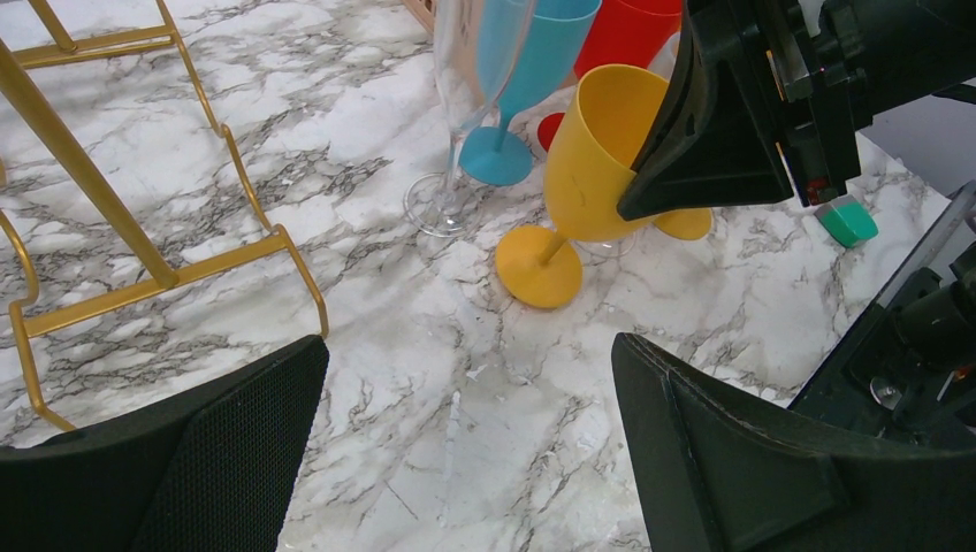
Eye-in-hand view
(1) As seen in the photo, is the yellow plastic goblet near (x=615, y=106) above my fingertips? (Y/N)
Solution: Y
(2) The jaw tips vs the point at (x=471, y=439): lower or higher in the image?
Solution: higher
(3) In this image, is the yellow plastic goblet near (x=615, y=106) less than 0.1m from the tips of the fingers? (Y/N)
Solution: N
